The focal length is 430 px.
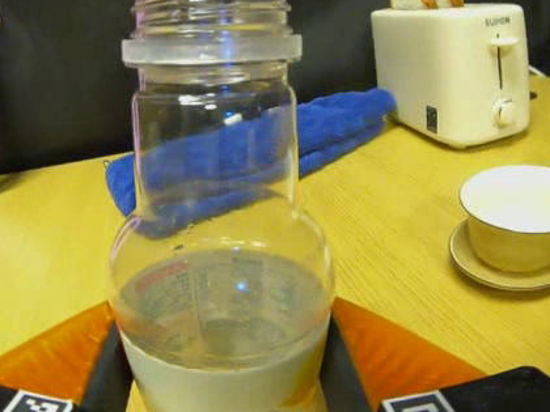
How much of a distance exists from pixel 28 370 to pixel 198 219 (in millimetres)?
67

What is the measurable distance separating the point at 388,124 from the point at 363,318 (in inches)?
17.32

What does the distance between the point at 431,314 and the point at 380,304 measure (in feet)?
0.10

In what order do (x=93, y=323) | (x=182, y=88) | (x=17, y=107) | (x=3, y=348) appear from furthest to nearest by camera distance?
(x=17, y=107) → (x=3, y=348) → (x=93, y=323) → (x=182, y=88)

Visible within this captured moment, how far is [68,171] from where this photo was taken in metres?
0.51

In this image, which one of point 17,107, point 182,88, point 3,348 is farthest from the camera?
point 17,107

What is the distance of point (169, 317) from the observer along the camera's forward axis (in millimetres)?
95

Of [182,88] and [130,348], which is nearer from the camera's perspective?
[182,88]

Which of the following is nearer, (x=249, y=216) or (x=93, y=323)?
(x=249, y=216)

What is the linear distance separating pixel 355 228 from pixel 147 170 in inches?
9.82

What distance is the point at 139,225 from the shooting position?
9.8 cm

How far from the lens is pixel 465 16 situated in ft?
1.08

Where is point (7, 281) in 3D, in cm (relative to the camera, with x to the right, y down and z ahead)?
(-21.1, 8.2, 28.7)

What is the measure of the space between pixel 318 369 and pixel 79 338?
0.239 ft

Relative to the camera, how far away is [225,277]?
0.309ft

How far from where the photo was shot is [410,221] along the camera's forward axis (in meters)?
0.32

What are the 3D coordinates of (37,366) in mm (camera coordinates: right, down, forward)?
(-60, 53, 92)

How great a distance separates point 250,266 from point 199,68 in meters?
0.05

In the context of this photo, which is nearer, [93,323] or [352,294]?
[93,323]

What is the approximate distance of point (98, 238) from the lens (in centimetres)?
35.0

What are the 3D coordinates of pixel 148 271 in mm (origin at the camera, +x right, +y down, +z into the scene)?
(-29, 18, 95)

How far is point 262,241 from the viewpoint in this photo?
97mm

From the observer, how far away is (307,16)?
1.679ft
